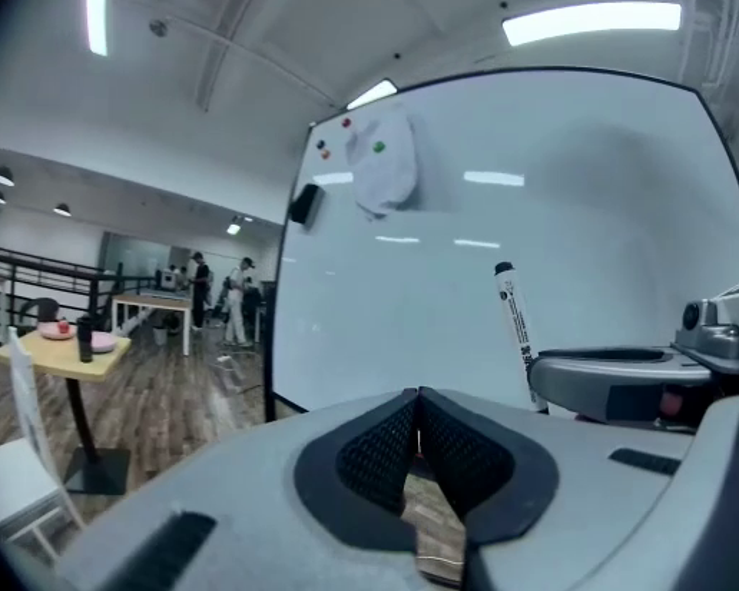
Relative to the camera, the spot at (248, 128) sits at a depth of 2.5 metres.
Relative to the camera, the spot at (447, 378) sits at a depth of 0.3 metres.
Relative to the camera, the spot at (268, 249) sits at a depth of 4.6 metres.
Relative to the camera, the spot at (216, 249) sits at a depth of 4.3 metres.
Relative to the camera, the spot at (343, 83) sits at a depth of 1.8 metres.
